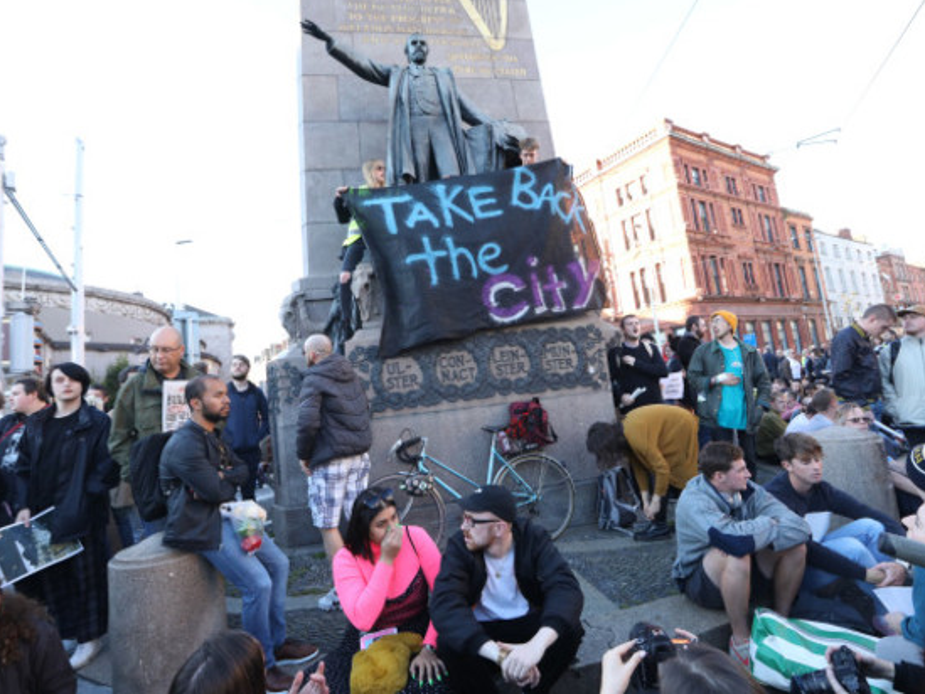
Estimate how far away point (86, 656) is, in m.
3.930
